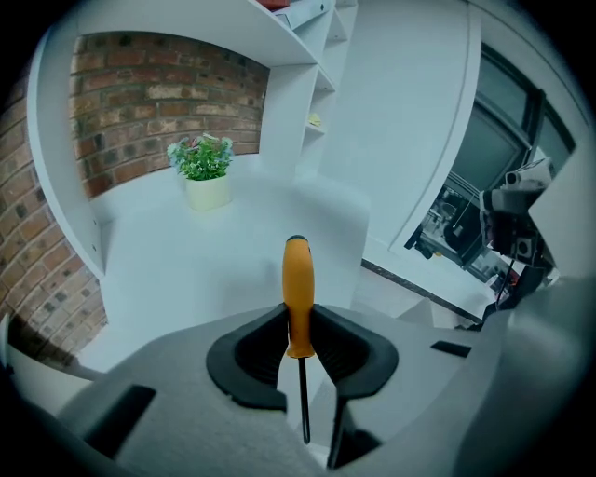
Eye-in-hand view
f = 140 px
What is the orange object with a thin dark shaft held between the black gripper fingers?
It is a screwdriver.
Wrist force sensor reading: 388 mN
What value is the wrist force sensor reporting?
388 mN
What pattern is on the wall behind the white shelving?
A brick pattern
How far away from the viewer does the spot seen at x=298, y=285 sit? A rough figure will do. Tell me briefly.
The spot seen at x=298, y=285 sits 96 millimeters from the camera.
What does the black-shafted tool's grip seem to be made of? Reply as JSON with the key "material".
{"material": "plastic"}
